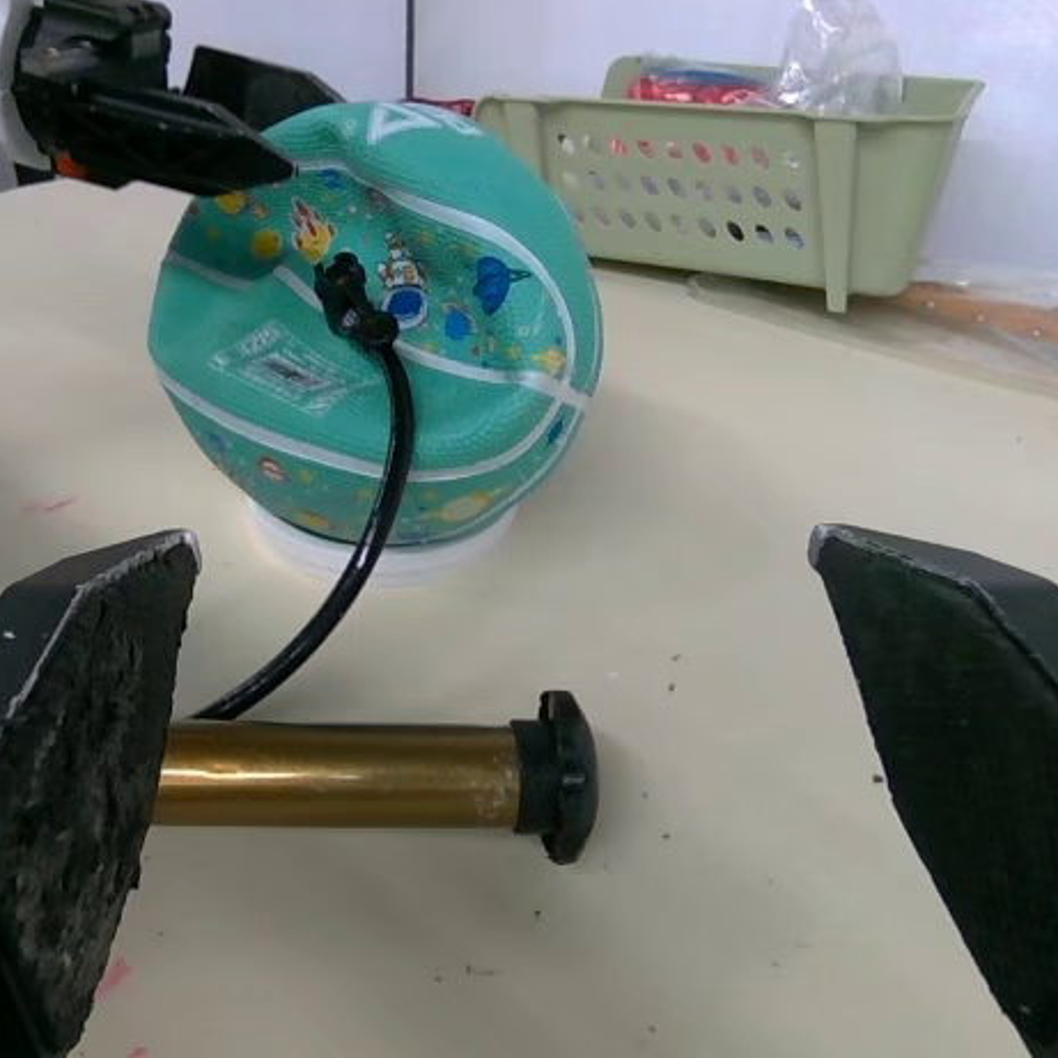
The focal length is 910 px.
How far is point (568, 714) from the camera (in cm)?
25.1
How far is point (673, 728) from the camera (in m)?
0.289
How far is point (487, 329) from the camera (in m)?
0.296
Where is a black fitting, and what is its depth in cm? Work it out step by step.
Pixel: (554, 747)
Endpoints: (554, 691), (558, 863)
Apparent span = √((558 - 554)² + (863 - 691)²) = 172 px
True span ≈ 4.6 cm
Depth = focal length × true span / apparent span = 910 × 4.6 / 172 = 24.3 cm
